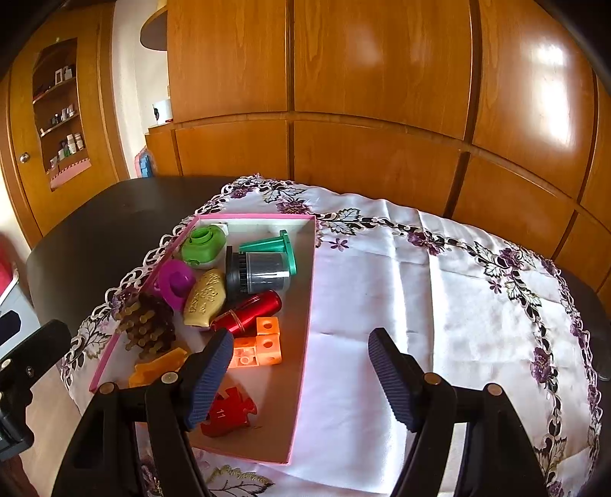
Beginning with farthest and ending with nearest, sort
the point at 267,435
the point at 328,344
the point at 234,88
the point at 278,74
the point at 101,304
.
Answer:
the point at 234,88
the point at 278,74
the point at 101,304
the point at 328,344
the point at 267,435

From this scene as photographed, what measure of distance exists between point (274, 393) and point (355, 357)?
8.0 cm

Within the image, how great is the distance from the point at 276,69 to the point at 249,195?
11.60 inches

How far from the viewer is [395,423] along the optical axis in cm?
15.1

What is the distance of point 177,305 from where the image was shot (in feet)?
0.687

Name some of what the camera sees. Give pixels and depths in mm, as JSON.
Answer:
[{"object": "orange blocks", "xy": [264, 344], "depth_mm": 187}, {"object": "tray", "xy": [306, 325], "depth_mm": 198}]

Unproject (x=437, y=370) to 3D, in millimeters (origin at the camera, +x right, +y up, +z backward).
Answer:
(135, -102, -186)

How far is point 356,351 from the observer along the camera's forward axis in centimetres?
20.6

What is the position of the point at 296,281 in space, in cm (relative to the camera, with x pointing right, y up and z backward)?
(-0.4, -1.7, -26.8)

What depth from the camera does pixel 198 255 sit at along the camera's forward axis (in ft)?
0.870

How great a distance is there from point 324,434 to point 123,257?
0.392 meters

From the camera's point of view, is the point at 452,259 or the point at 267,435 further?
the point at 452,259

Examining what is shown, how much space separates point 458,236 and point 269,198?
36.7cm

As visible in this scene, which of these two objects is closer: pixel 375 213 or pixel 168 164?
pixel 375 213

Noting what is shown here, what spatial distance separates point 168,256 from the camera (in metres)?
0.272

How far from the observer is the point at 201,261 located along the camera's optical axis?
0.875ft

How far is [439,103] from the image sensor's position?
1.013ft

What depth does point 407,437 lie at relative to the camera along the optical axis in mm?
140
